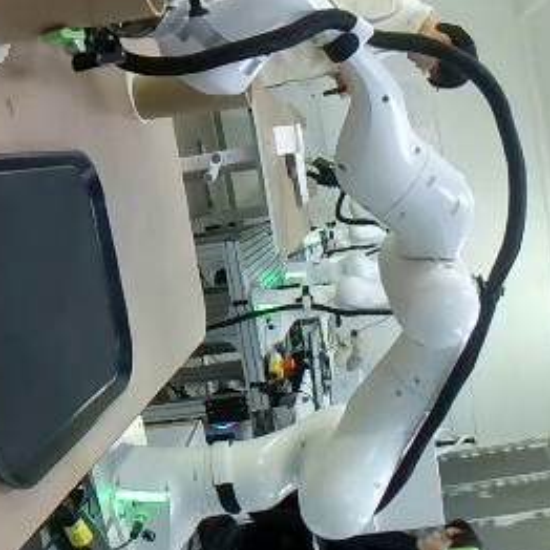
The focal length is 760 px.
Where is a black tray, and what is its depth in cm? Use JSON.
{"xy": [26, 263], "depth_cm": 65.0}
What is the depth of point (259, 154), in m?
2.381
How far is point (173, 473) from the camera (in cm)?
110.6
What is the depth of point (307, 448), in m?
1.086
